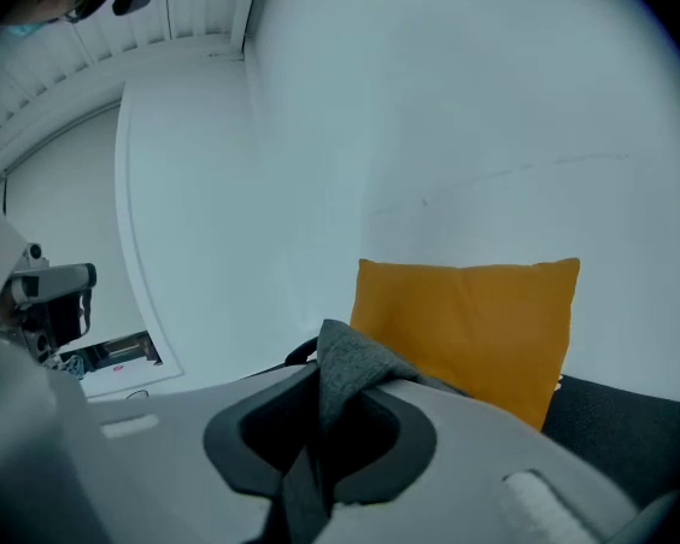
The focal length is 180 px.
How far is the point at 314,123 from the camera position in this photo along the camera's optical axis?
53.8cm

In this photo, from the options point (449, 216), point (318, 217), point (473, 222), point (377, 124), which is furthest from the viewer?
point (318, 217)

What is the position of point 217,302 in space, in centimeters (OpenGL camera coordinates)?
(-75.4, -18.1, -97.5)

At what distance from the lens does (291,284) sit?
1.15 metres

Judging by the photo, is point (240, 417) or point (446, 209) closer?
point (240, 417)

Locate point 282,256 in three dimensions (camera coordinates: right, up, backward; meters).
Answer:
(-0.369, 0.104, -1.141)

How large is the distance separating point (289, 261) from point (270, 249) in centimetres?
16.3

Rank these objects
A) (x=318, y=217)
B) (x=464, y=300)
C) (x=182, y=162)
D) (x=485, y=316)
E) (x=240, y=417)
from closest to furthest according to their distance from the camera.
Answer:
1. (x=240, y=417)
2. (x=485, y=316)
3. (x=464, y=300)
4. (x=318, y=217)
5. (x=182, y=162)

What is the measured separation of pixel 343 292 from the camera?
658 mm

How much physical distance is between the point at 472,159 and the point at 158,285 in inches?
56.25

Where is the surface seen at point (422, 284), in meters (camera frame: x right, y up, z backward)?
(0.133, -0.019, -0.282)

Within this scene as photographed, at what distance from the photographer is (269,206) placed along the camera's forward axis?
107.1 cm

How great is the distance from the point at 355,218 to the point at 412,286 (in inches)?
11.51

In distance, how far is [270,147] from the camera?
869 mm

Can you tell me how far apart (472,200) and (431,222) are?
8.7 centimetres

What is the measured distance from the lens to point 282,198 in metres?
0.93

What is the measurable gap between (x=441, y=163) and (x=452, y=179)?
1.38 inches

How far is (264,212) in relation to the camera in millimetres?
1063

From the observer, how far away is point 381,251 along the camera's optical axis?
0.46 m

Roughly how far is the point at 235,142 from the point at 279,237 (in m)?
0.69

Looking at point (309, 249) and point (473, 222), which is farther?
point (309, 249)

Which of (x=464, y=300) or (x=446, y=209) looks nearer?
(x=464, y=300)

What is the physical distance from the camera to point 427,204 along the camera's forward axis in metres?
0.32
